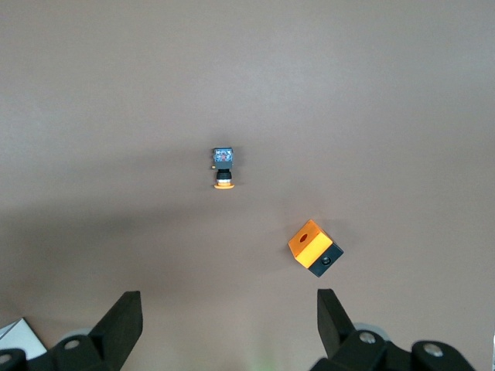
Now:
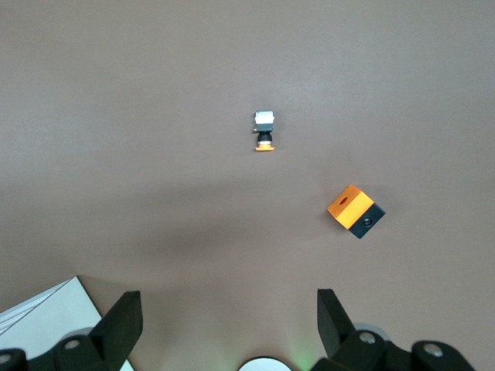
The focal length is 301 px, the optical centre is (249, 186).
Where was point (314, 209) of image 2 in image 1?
[275, 244]
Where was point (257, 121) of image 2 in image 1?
[216, 159]
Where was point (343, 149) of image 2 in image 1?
[304, 185]
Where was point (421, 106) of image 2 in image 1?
[380, 143]
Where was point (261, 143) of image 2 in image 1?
[220, 181]
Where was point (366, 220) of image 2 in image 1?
[325, 259]
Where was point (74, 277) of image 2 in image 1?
[21, 319]
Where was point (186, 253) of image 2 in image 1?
[144, 290]
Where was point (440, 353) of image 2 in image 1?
on the gripper
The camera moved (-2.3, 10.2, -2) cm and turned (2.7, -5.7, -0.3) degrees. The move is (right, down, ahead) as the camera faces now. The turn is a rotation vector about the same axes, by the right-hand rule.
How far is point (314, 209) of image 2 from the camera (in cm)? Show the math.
Match in image 1: (275, 244)
Lens distortion: small
Without the rotation = (275, 244) rotated by (-2.7, 5.7, 0.3) degrees = (306, 260)
Shift in y = 260 − 209 = 51 px
Pixels from centre = 260 − 186 = 74 px
Depth = (focal length × move down − pixels from centre × move ahead) / shift = (301 × 10.2 − 74 × (-2)) / 51 = (3070.2 − (-148)) / 51 = 3218.2 / 51 = 63.1 cm
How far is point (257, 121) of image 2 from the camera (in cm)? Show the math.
Match in image 1: (216, 159)
Lens distortion: small
Without the rotation = (216, 159) rotated by (-2.7, 5.7, 0.3) degrees = (246, 173)
Shift in y = 173 − 121 = 52 px
Pixels from centre = 173 − 186 = -13 px
Depth = (focal length × move down − pixels from centre × move ahead) / shift = (301 × 10.2 − (-13) × (-2)) / 52 = (3070.2 − 26) / 52 = 3044.2 / 52 = 58.5 cm
